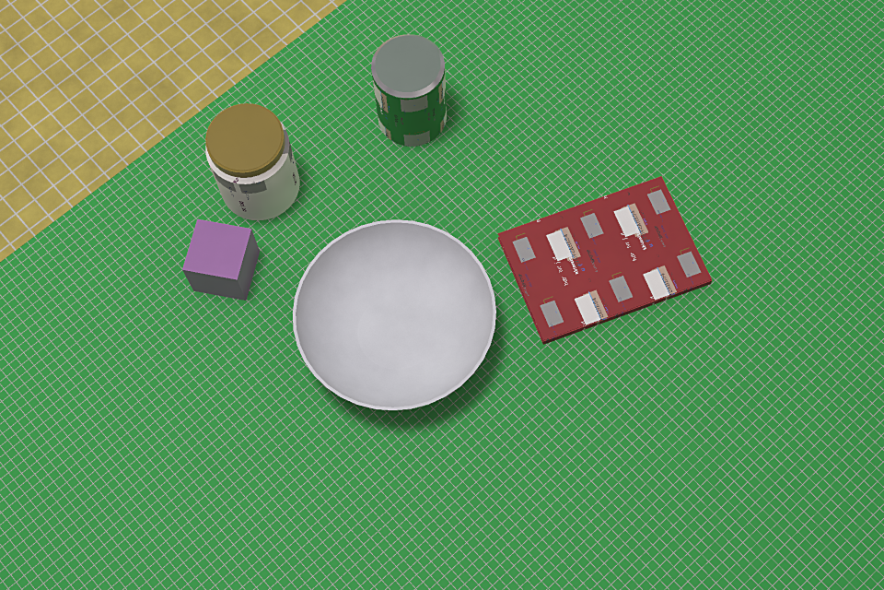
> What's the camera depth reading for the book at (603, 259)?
Approximately 1.34 m.
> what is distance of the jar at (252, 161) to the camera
Approximately 1.28 m.
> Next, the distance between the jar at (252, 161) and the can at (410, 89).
Approximately 0.17 m.
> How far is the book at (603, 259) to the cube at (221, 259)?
Approximately 0.39 m.
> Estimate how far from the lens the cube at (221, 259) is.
Approximately 1.30 m.
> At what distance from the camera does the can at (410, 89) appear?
Approximately 1.31 m.
